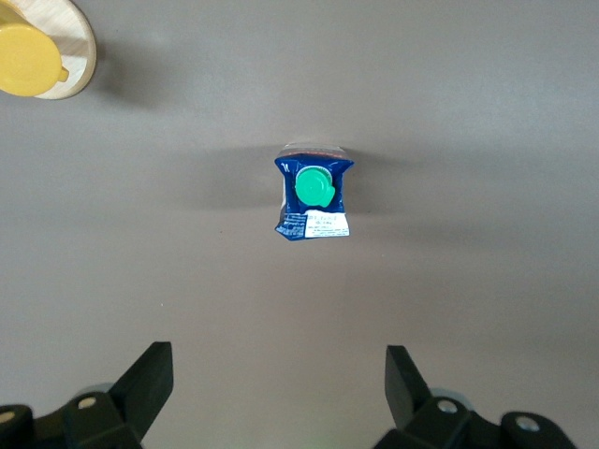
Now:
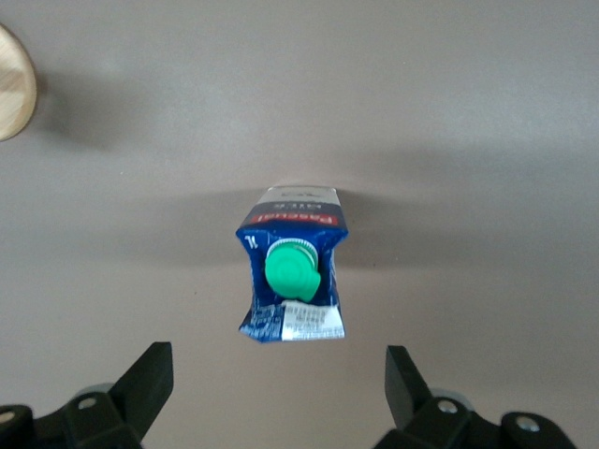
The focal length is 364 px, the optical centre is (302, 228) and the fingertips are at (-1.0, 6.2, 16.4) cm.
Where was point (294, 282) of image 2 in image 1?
[316, 194]
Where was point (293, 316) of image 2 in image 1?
[313, 221]
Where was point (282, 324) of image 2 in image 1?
[305, 227]
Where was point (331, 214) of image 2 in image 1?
[341, 154]
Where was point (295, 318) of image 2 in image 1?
[314, 222]
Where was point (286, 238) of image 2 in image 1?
[310, 165]
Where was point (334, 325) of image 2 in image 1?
[342, 227]
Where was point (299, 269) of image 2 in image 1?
[319, 185]
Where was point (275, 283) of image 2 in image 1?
[302, 195]
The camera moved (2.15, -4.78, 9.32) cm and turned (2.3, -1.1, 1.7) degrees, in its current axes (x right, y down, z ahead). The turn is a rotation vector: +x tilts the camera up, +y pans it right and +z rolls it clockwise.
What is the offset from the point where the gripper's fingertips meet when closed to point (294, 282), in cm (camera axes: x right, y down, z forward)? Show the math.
Same point in image 1: (316, 194)
Lens distortion: small
Without the rotation = (316, 194) rotated by (-2.3, 1.1, -1.7) degrees = (322, 208)
Disparity in y = 208 − 282 = -74 px
Pixels from centre = 208 − 228 = -20 px
Depth = (focal length × move down − pixels from centre × move ahead) ÷ disparity = (364 × (-4.78) − (-20) × 9.32) ÷ (-74) = (-1739.92 − (-186.4)) ÷ (-74) = -1553.52 ÷ (-74) = 21.0 cm
Right of the camera = (x − centre x) × depth ÷ focal length = (294 − 302) × 21.0 ÷ 364 = -0.5 cm
Down from the camera = (y − centre y) × depth ÷ focal length = (282 − 228) × 21.0 ÷ 364 = 3.1 cm
Offset = (right, down, depth) − fingertips = (-0.5, 3.1, 21.0) − (-1.0, 6.2, 16.4) = (0.5, -3.1, 4.6) cm
Would closing now pinch that exact spot? no
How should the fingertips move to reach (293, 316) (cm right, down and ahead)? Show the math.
Same point in image 1: (313, 221)
Lens distortion: small
Without the rotation = (313, 221) rotated by (-2.3, 1.1, -1.7) degrees = (320, 235)
Disparity in y = 235 − 316 = -81 px
Pixels from centre = 235 − 228 = 7 px
Depth = (focal length × move down − pixels from centre × move ahead) ÷ disparity = (364 × (-4.78) − 7 × 9.32) ÷ (-81) = (-1739.92 − 65.24) ÷ (-81) = -1805.16 ÷ (-81) = 22.3 cm
Right of the camera = (x − centre x) × depth ÷ focal length = (293 − 302) × 22.3 ÷ 364 = -0.6 cm
Down from the camera = (y − centre y) × depth ÷ focal length = (316 − 228) × 22.3 ÷ 364 = 5.4 cm
Offset = (right, down, depth) − fingertips = (-0.6, 5.4, 22.3) − (-1.0, 6.2, 16.4) = (0.4, -0.8, 5.9) cm
Would closing now pinch that exact spot? no
